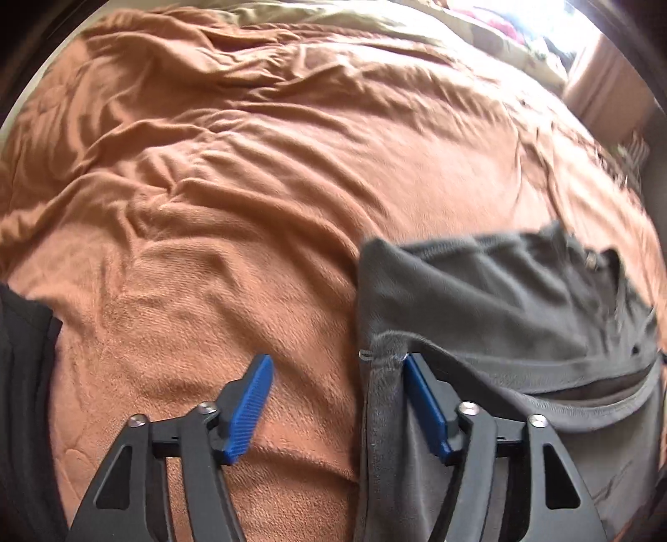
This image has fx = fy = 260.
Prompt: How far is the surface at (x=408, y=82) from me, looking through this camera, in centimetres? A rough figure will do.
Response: 25 cm

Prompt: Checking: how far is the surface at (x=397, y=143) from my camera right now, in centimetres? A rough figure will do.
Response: 22 cm

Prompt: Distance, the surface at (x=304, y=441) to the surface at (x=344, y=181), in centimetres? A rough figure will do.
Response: 17 cm

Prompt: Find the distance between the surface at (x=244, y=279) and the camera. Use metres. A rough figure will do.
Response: 0.13 m

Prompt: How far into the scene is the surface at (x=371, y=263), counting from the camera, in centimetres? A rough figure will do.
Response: 13 cm

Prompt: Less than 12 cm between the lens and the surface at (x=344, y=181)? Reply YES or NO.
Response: NO

